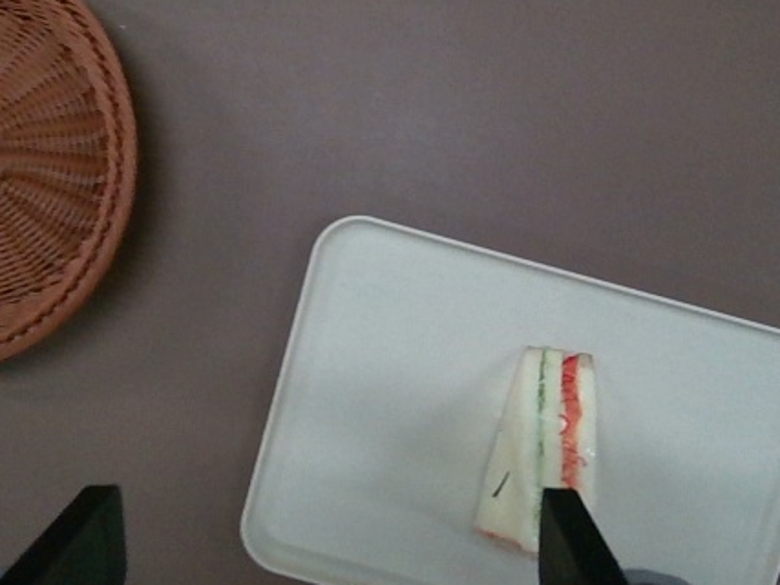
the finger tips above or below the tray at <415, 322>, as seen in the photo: below
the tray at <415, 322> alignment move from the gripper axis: right 32 mm, down 43 mm
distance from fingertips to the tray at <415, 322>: 344 mm
